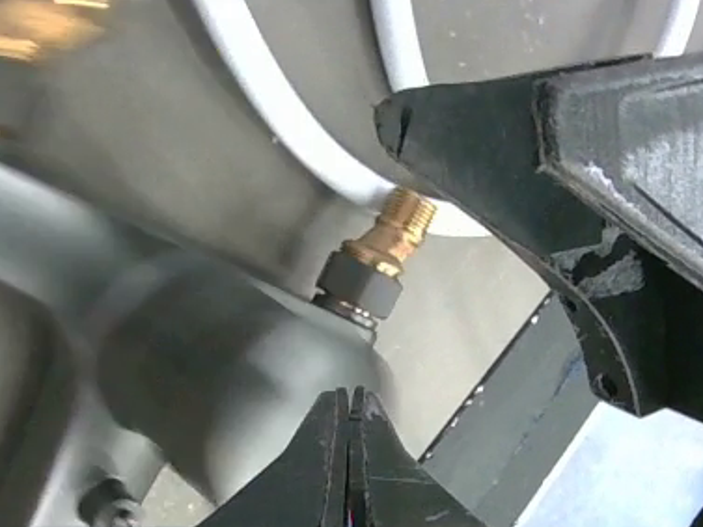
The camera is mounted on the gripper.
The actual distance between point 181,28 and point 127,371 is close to 10.5cm.
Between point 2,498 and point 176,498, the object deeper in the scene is point 176,498.
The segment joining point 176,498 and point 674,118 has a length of 21.8cm.
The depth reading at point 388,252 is 27.0cm.
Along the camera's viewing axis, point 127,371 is 20.6cm out.
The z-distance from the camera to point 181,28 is 22.6cm.
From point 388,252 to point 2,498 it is 15.3cm.
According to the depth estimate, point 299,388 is 18.7cm from the camera.
